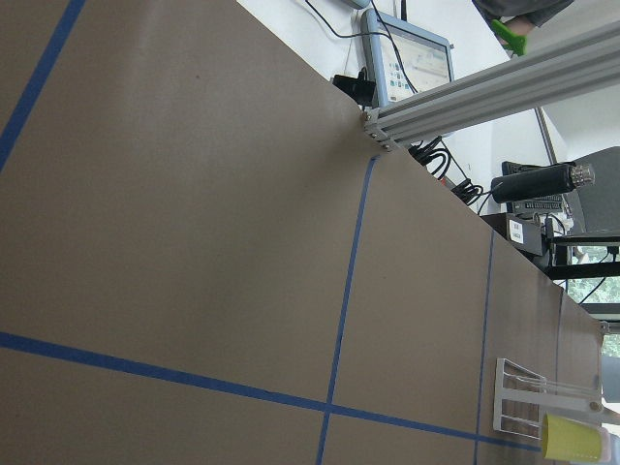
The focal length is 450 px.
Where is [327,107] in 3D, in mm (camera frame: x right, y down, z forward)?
(23, -169, 593)

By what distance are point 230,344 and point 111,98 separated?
0.832ft

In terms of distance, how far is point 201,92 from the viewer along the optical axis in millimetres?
458

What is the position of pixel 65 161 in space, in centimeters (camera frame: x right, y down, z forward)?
(-19.6, -5.9, 36.1)

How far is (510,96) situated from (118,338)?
0.478 m

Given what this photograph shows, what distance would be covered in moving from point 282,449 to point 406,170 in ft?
1.454

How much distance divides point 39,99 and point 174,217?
143mm

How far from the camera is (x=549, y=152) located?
155.8 centimetres

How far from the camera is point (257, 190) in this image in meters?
0.496

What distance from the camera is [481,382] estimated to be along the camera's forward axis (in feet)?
2.685

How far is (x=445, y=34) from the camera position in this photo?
1091mm

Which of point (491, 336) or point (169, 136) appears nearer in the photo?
point (169, 136)

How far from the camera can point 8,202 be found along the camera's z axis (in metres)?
0.329

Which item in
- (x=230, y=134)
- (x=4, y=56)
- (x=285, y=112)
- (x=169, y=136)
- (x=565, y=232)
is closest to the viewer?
(x=4, y=56)

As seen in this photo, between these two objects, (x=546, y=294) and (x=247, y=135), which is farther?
(x=546, y=294)

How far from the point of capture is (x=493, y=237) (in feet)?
3.011

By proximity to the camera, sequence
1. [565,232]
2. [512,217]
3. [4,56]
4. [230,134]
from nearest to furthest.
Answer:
[4,56] → [230,134] → [512,217] → [565,232]

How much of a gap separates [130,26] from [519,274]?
902 mm

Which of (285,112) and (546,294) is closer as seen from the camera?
(285,112)

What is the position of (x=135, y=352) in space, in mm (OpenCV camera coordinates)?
(-149, 100, 384)

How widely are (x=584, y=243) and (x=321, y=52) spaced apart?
0.762 metres

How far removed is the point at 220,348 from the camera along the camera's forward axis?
1.451 ft

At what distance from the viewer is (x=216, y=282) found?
44.7 centimetres
